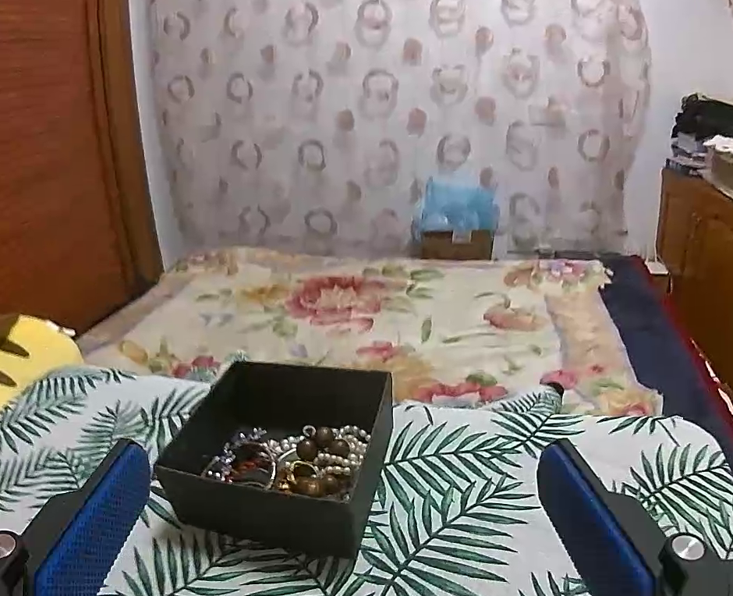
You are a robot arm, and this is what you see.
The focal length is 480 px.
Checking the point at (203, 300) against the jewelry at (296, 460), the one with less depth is the jewelry at (296, 460).
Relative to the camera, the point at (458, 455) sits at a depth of 0.34 metres.
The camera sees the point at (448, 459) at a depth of 0.34 metres.
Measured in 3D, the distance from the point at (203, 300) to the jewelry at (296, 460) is 1.03 metres.
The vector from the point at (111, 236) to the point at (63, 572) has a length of 1.43 metres.
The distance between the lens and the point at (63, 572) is 0.06 metres.
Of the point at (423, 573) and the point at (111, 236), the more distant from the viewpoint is the point at (111, 236).
